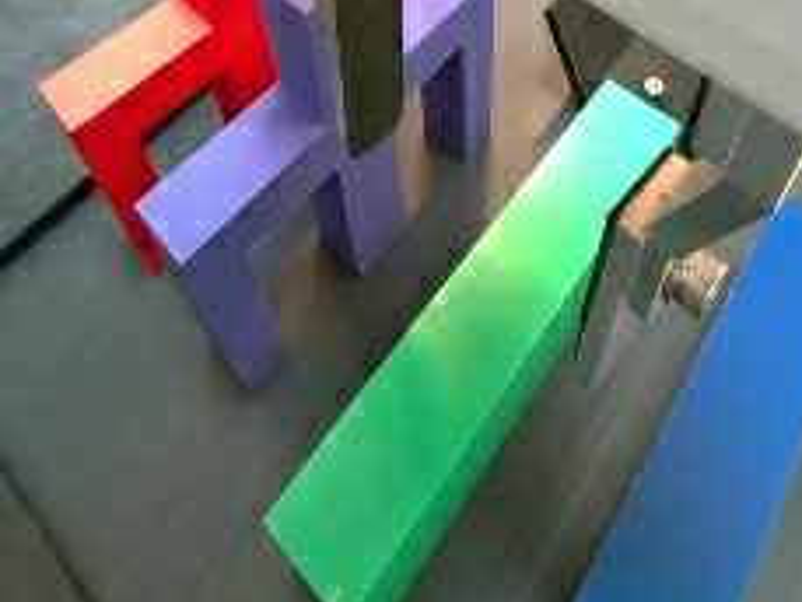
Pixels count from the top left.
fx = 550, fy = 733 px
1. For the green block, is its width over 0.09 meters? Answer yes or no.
No
